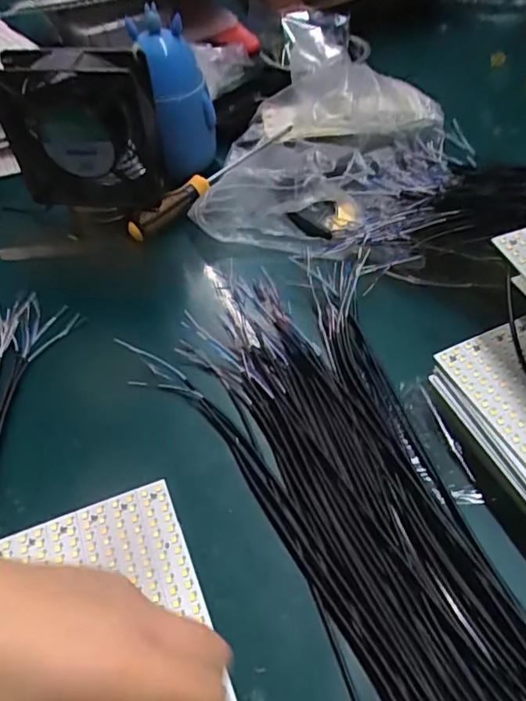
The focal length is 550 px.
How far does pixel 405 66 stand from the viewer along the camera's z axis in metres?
0.75

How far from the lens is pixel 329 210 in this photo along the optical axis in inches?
20.24

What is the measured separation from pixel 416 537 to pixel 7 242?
0.45m

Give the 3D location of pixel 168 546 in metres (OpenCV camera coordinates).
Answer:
(-0.053, 0.111, 0.314)

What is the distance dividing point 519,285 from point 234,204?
0.26 meters

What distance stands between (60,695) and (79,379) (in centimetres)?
24.8

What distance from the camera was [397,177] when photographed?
0.48 m

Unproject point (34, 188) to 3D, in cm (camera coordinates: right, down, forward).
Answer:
(-20.6, -14.5, 49.7)

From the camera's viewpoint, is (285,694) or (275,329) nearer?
(285,694)

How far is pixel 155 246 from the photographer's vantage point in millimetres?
515

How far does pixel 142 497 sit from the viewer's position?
13.13 inches

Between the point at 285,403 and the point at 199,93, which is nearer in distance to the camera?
the point at 285,403

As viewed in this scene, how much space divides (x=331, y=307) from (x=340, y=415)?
0.10 metres

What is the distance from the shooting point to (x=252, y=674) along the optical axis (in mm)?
285

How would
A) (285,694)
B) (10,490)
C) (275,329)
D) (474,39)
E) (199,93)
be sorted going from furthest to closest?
(474,39) → (199,93) → (275,329) → (10,490) → (285,694)

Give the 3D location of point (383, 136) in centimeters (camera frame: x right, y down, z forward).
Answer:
(11.1, -19.8, 51.1)

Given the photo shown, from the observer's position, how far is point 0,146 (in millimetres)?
593

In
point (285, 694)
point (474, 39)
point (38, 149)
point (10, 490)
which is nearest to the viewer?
point (285, 694)

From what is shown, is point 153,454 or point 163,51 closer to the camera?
point 153,454

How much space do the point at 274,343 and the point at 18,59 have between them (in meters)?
0.29

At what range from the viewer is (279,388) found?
39.0 cm

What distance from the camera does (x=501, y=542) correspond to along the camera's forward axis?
12.77 inches

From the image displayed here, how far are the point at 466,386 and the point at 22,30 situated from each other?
65.0 cm
